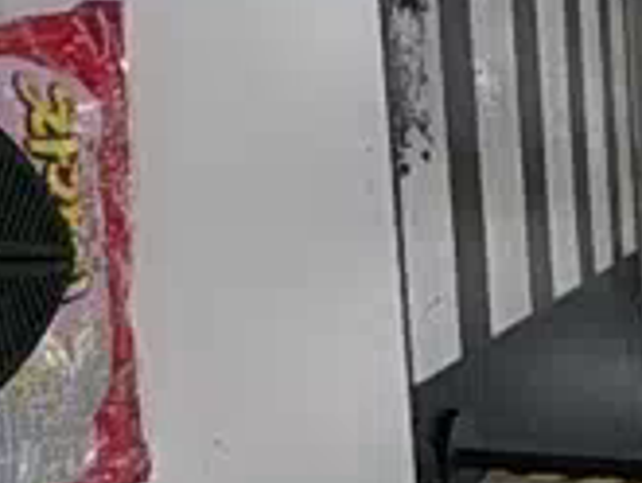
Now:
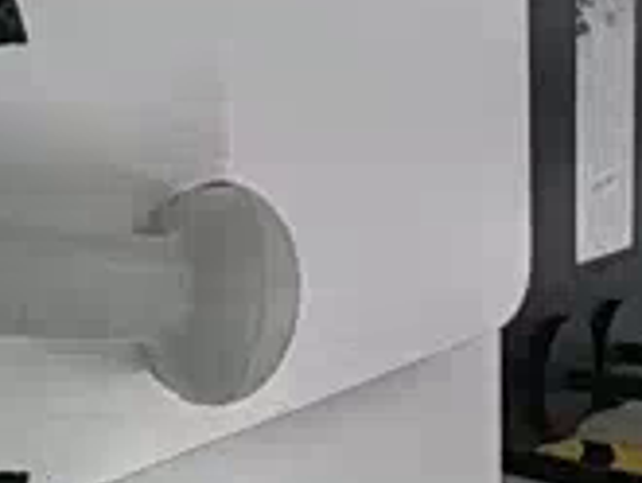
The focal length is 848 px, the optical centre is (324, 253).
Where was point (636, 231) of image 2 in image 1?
[464, 342]
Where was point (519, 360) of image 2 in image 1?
out of view
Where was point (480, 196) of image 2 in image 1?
out of view
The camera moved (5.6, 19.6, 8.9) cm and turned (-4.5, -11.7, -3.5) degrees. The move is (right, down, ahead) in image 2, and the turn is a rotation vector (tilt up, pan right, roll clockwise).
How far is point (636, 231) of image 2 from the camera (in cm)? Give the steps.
Match in image 1: (464, 342)
Lens distortion: small
With the camera's turn undone = (464, 342) rotated by (4.5, 11.7, 3.5) degrees = (645, 292)
Disparity in y = 292 - 231 = 61 px
Pixels from centre = 292 - 253 = 39 px
Depth = (focal length * move down - pixels from centre * move ahead) / disparity = (848 * 19.6 - 39 * 8.9) / 61 = (16620.8 - 347.1) / 61 = 16273.7 / 61 = 266.8 cm
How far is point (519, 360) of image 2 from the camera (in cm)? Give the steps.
Match in image 1: out of view, so can't triangulate
Depth ~ 212.0 cm
